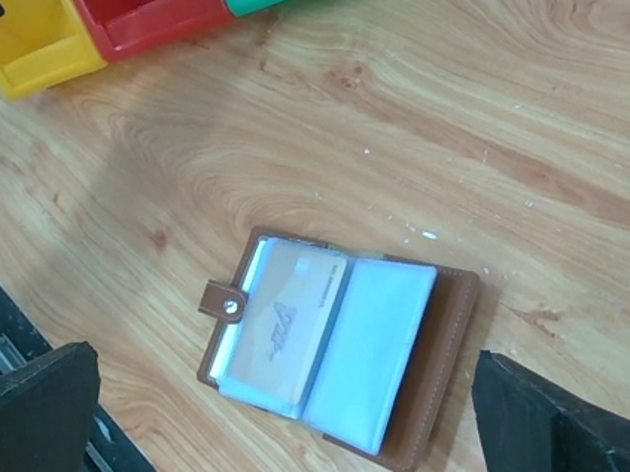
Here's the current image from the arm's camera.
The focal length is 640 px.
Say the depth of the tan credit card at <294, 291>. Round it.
37 cm.
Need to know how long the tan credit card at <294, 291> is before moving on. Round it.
9 cm.
